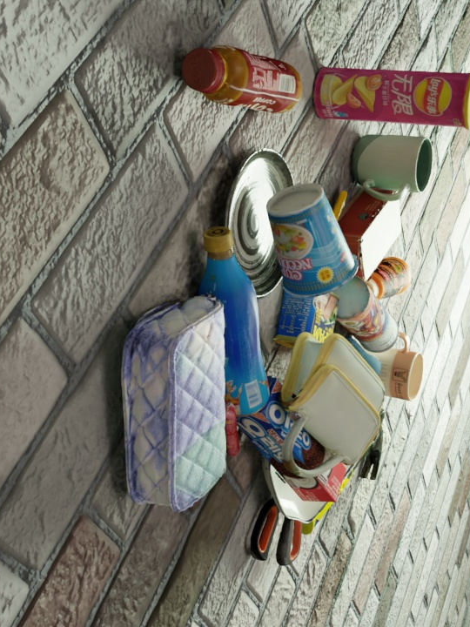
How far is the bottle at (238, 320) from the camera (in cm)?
87.7
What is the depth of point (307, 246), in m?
0.90
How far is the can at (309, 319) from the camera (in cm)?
108.0
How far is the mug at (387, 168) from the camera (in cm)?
120.9
